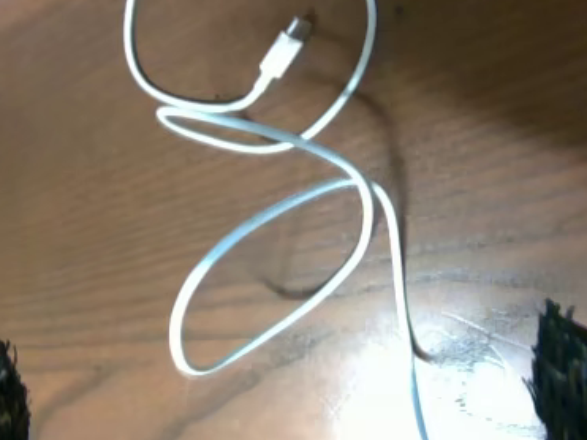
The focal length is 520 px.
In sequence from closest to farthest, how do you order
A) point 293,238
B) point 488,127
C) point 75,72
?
point 488,127, point 293,238, point 75,72

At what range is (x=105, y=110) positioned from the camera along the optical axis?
0.760 feet

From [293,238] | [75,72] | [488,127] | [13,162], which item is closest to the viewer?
[488,127]

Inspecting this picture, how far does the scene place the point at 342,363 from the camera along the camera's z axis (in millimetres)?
206

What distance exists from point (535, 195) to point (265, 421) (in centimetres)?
14.1

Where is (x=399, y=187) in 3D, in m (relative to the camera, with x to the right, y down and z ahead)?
(0.038, -0.012, 0.188)

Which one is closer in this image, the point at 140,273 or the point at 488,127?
the point at 488,127

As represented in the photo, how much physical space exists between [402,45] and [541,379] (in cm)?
12.7

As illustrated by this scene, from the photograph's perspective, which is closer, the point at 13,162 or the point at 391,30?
the point at 391,30

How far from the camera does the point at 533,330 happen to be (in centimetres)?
17.8

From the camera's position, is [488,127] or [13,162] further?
[13,162]

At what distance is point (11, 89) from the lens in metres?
0.252

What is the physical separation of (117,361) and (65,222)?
0.074 meters

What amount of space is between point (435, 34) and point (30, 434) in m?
0.289

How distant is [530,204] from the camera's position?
173mm

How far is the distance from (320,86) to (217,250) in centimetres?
8.1

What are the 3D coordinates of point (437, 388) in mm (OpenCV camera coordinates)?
(52, 61, 193)

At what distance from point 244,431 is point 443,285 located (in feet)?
0.360

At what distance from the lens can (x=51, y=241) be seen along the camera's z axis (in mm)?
256

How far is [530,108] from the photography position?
16.9cm

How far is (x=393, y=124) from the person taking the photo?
0.609ft

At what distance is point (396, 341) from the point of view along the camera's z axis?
0.645ft

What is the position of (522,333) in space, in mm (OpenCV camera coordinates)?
(77, 38, 180)
